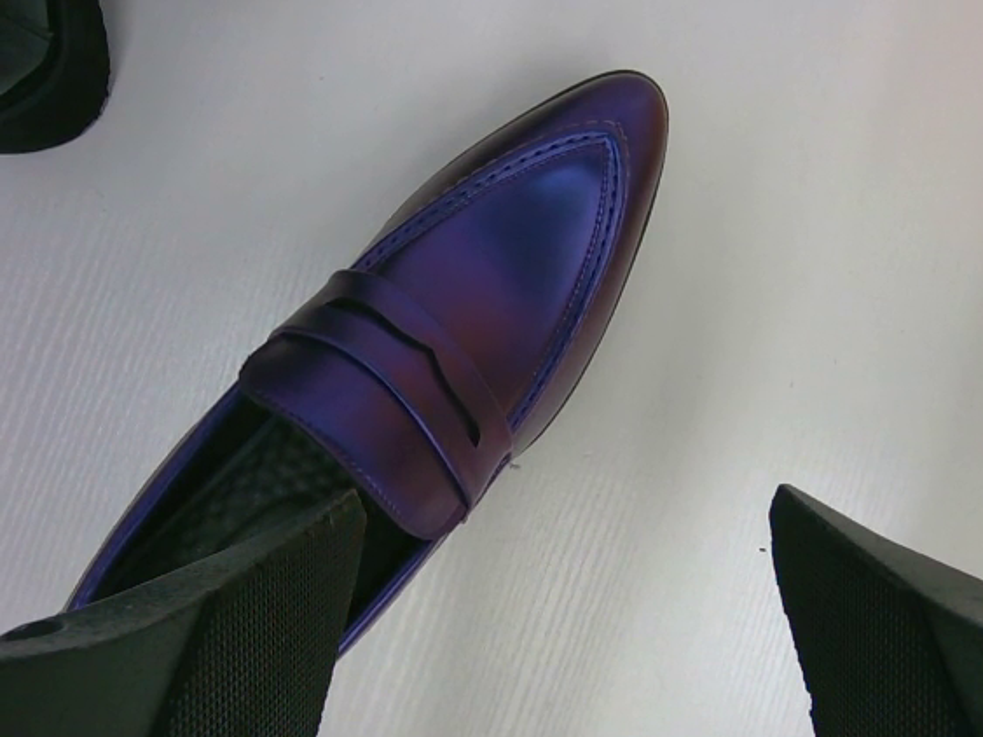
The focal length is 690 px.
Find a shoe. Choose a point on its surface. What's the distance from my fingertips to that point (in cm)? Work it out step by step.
Where the fingertips would meet: at (560, 502), depth ≈ 14.9 cm
Shoe: at (440, 351), depth ≈ 21.5 cm
Forward = object depth − fingertip depth = 21.5 − 14.9 = 6.6 cm
Right of the fingertips ≈ -3.8 cm
Down from the fingertips ≈ -3.9 cm
Distance = √(forward² + right² + down²) = √(6.6² + (-3.8)² + (-3.9)²) = 8.6 cm
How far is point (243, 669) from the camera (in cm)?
9.5
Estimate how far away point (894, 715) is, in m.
0.091
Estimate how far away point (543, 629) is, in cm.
31.0
